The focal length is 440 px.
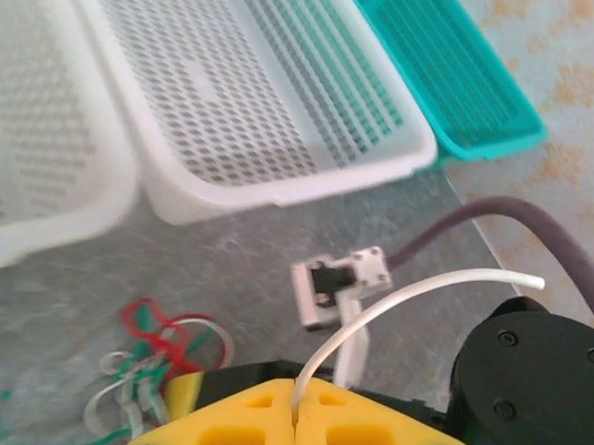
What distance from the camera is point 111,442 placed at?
24.1 centimetres

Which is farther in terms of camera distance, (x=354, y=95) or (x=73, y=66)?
(x=354, y=95)

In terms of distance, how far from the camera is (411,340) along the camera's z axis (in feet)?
1.339

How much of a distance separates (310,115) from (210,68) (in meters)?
0.110

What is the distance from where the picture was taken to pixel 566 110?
550 mm

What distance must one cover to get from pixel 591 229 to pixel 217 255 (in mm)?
485

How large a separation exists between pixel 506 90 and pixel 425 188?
0.179m

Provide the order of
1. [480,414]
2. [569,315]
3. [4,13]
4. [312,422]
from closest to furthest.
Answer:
[312,422], [480,414], [4,13], [569,315]

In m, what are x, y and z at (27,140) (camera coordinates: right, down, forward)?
(-0.164, -0.050, 0.262)

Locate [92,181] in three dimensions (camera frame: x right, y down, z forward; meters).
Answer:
(-0.101, -0.020, 0.214)

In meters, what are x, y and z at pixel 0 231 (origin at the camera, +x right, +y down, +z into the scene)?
(-0.116, 0.003, 0.167)

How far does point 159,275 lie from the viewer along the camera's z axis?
306 millimetres

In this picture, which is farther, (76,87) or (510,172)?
(510,172)

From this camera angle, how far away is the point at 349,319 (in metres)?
0.218

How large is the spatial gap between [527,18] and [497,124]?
0.132 metres

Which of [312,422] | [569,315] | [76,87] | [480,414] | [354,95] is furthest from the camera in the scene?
[569,315]

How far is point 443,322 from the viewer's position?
0.445m

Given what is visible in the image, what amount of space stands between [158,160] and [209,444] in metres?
0.177

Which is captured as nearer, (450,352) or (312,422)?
(312,422)

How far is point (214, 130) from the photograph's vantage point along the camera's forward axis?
392mm

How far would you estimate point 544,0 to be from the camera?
546 mm

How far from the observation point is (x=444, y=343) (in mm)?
431

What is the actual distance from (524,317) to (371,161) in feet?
0.909
